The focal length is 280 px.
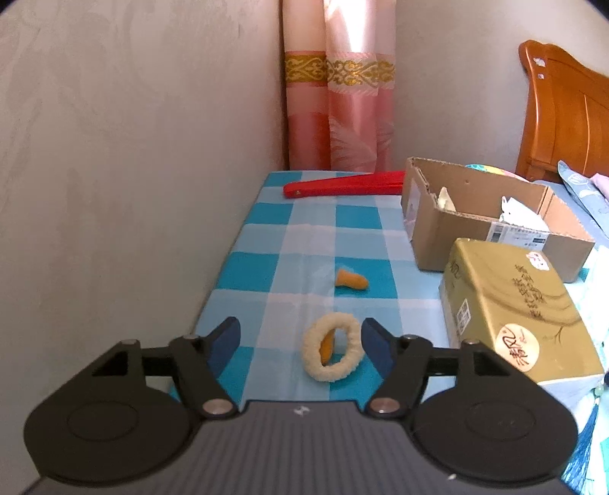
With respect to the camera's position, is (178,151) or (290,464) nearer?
(290,464)

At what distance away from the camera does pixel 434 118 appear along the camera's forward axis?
93.3cm

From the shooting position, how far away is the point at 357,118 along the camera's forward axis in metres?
0.459

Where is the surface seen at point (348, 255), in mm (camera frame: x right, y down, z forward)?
(47, -1, 280)

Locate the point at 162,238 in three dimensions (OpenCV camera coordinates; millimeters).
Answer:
(-89, -12, 166)

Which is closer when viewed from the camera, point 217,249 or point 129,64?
point 129,64

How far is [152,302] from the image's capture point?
15.6cm

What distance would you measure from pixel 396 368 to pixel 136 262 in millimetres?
139

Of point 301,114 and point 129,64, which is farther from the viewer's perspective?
point 301,114

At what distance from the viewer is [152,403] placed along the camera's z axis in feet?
0.185

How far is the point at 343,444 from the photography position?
4.8 cm

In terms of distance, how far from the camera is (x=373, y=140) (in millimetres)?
492

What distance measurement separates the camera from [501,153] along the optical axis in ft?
3.117

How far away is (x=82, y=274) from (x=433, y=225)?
247mm

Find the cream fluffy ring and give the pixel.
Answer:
[331,347]

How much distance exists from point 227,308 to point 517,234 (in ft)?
0.882

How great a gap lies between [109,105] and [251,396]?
7.32 inches

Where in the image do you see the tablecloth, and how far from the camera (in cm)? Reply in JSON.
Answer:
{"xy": [244, 267], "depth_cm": 27.0}

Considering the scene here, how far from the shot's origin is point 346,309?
22.4 cm
